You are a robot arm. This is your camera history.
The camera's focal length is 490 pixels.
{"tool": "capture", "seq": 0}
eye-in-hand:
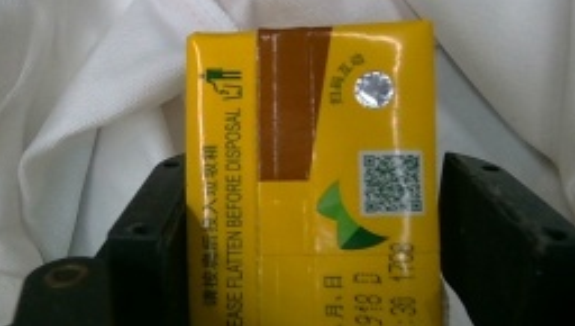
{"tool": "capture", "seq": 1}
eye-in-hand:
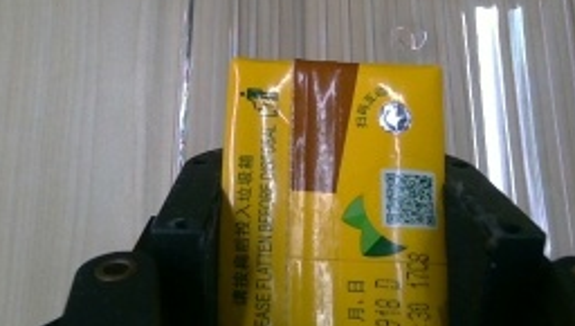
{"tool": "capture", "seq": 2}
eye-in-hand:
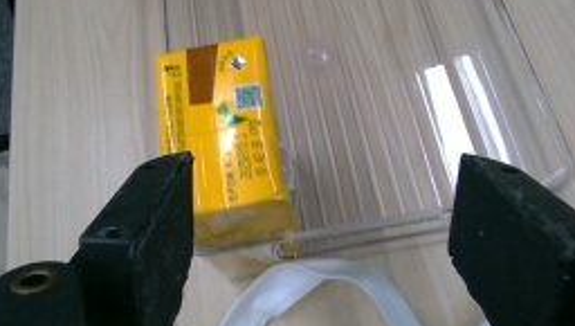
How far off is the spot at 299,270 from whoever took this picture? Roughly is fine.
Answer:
231 millimetres
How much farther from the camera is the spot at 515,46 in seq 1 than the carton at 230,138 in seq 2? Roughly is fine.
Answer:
50 millimetres
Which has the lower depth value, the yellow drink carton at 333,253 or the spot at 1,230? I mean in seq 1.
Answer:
the yellow drink carton at 333,253
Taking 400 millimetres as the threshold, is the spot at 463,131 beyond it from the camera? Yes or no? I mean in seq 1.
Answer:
no
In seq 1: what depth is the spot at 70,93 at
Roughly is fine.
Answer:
215 millimetres
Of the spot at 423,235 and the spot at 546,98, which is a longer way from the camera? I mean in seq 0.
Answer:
the spot at 546,98
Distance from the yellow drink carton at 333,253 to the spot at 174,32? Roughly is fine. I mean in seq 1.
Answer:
173 millimetres
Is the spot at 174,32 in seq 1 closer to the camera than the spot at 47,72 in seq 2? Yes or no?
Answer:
yes
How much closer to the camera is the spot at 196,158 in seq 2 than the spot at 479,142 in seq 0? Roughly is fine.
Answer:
28 millimetres
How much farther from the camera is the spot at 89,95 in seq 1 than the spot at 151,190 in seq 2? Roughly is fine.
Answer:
133 millimetres
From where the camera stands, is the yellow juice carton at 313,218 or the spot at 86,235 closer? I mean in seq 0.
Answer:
the yellow juice carton at 313,218
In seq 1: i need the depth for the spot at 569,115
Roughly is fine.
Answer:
203 millimetres
